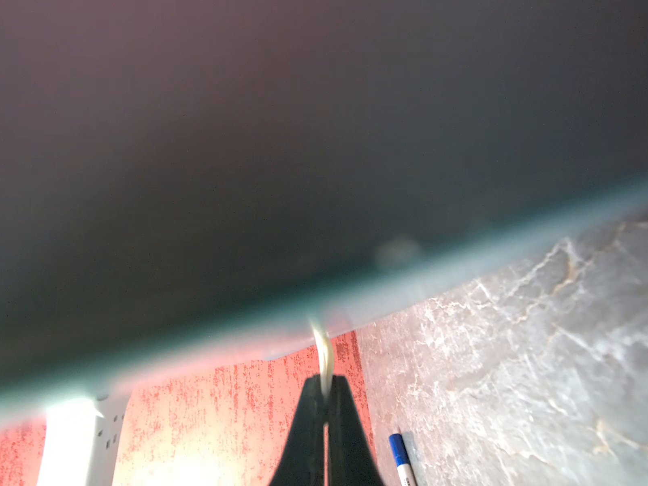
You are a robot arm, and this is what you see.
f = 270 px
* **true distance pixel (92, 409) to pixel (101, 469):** 6.3 cm
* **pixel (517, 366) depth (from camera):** 12.6 cm
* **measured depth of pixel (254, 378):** 67.2 cm
